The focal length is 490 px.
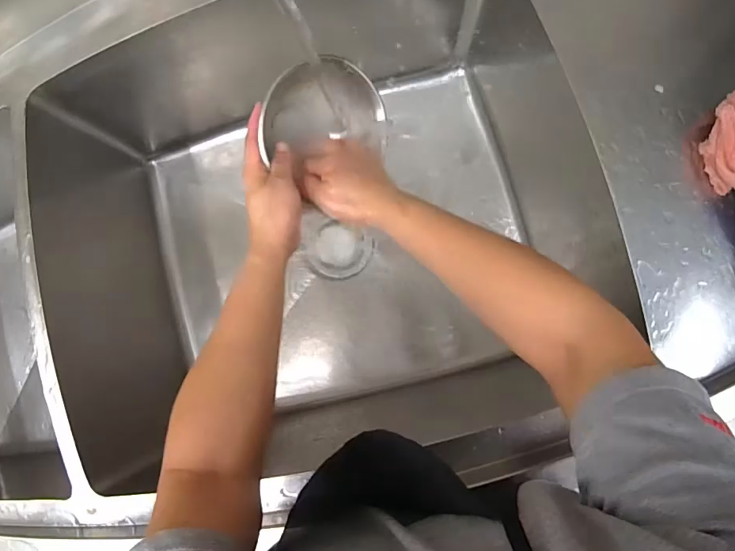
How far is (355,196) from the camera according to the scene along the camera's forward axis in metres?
0.427

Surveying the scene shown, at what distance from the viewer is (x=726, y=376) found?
0.399m

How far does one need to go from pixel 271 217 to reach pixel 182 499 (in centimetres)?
24.5

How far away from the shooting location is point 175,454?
31.4 centimetres

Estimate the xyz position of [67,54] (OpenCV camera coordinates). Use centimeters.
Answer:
(-36.9, -27.5, 47.4)

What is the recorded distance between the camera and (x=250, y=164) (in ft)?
1.429

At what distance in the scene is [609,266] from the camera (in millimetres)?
475

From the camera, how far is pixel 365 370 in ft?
2.641

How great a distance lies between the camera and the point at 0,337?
0.842 metres

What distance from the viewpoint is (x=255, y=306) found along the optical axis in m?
0.383

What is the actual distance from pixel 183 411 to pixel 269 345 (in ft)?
0.295

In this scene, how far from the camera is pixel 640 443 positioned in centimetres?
20.0

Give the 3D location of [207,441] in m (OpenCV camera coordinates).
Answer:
(-0.112, 0.118, 0.318)

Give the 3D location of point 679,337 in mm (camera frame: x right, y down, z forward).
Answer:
(311, 61, 410)
